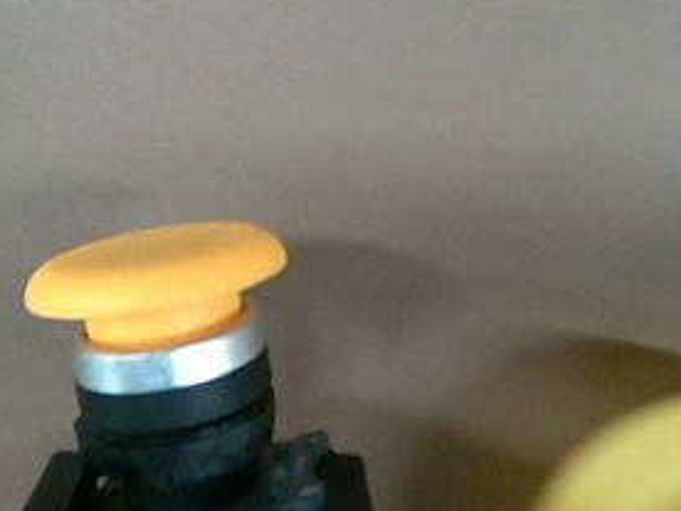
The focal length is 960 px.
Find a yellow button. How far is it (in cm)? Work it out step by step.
Pixel: (146, 290)
Edge pixels: (29, 310), (282, 268)
Size in pixels = √((282 − 29)² + (310 − 268)²) = 256 px
Physical size ≈ 4.0 cm
Distance from the camera = focal length × physical size / size in pixels = 960 × 4.0 / 256 = 15.0 cm
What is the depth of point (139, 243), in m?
0.160
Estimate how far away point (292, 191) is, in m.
0.189
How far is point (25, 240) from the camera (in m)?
0.194
